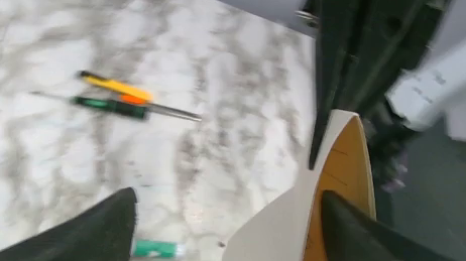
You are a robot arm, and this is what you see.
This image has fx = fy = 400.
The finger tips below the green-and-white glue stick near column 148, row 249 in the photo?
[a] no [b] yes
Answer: a
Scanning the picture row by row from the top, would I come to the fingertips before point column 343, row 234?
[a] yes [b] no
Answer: a
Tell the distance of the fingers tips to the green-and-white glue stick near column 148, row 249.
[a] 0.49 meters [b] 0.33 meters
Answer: b
